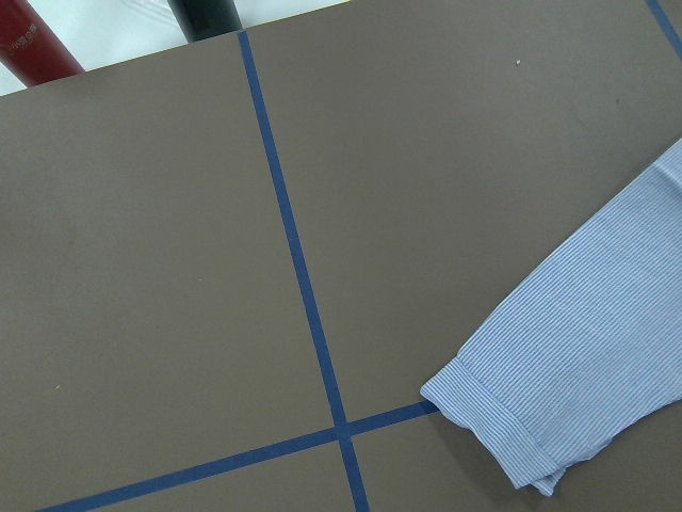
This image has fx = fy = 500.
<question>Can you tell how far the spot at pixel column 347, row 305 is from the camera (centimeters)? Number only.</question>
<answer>41.6</answer>
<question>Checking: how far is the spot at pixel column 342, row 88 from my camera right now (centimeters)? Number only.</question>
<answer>48.1</answer>
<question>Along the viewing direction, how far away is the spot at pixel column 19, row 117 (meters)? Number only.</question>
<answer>0.495</answer>
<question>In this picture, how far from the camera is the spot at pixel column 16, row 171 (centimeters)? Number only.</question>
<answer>47.7</answer>
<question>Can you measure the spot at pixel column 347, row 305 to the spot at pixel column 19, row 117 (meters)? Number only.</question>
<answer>0.383</answer>
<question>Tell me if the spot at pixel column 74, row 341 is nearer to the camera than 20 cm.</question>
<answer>no</answer>
